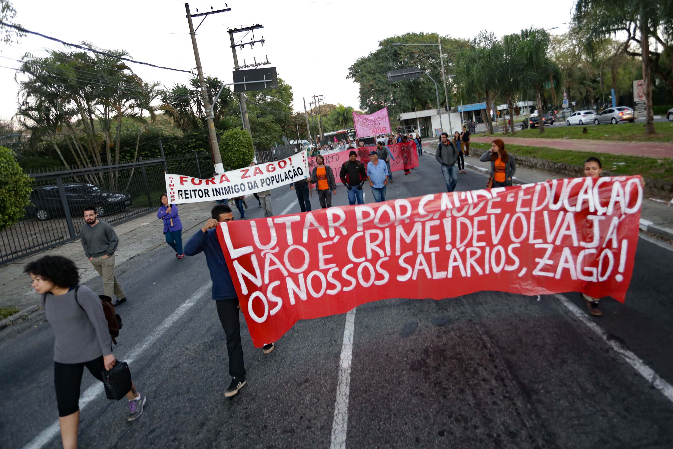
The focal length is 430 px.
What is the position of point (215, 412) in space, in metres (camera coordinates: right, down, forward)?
(-1.08, 1.68, 3.88)

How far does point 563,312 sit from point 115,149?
28.4 metres

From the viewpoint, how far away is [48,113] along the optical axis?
21359 mm

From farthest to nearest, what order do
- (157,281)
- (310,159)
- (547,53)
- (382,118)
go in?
(547,53), (382,118), (310,159), (157,281)

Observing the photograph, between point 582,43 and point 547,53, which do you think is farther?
point 547,53

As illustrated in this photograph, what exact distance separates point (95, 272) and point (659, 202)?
506 inches

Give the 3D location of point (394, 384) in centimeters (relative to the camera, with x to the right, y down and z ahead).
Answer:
(52, 144, 391)

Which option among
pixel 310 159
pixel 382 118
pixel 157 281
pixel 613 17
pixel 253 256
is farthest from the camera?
pixel 382 118

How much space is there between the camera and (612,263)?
4.61m

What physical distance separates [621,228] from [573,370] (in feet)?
5.75

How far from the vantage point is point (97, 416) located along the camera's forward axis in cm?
405

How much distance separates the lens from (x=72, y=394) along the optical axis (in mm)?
3455

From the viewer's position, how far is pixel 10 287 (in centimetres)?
962

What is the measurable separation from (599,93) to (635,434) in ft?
213

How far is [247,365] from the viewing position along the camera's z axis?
4.65 meters

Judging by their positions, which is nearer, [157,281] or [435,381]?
[435,381]

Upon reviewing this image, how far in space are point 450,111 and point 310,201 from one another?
5607 cm

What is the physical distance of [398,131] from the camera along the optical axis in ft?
206

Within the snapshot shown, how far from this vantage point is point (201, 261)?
372 inches

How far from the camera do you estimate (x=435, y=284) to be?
4836 mm

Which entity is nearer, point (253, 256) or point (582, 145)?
point (253, 256)

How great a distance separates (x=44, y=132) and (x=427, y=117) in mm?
52017

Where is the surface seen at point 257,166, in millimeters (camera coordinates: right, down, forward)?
(-1979, -1448, 10836)
